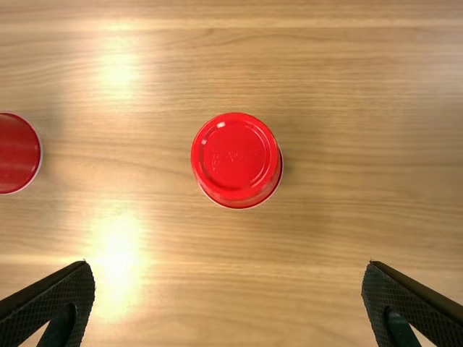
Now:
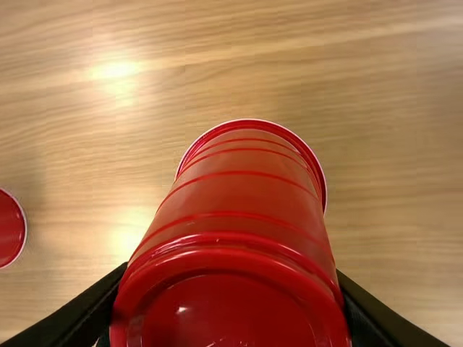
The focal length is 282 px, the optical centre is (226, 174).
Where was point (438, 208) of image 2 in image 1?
[416, 179]
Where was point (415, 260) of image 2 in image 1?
[392, 223]
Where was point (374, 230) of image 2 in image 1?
[360, 193]
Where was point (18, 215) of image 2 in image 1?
[36, 145]
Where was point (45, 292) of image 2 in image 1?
[50, 220]
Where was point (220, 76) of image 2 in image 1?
[242, 42]
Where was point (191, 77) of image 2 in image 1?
[216, 39]
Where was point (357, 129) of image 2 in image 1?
[355, 102]
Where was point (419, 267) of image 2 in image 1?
[394, 229]
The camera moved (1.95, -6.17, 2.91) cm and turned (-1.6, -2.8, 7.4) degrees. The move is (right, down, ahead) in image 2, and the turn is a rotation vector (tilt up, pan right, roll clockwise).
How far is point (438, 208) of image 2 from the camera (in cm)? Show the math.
In image 1: (416, 179)
Lens distortion: small
Without the rotation = (416, 179) rotated by (1.6, 2.8, -7.4) degrees = (435, 145)
Shift in y = 145 - 208 = -63 px
Pixels from centre = 145 - 174 = -29 px
Depth = (focal length * move down - pixels from centre * move ahead) / shift = (282 * (-6.17) - (-29) * 2.91) / (-63) = (-1739.94 - (-84.39)) / (-63) = -1655.55 / (-63) = 26.3 cm
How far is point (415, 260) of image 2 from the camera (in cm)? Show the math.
In image 1: (392, 223)
Lens distortion: small
Without the rotation = (392, 223) rotated by (1.6, 2.8, -7.4) degrees = (415, 193)
Shift in y = 193 - 260 = -67 px
Pixels from centre = 193 - 174 = 19 px
Depth = (focal length * move down - pixels from centre * move ahead) / shift = (282 * (-6.17) - 19 * 2.91) / (-67) = (-1739.94 - 55.29) / (-67) = -1795.23 / (-67) = 26.8 cm
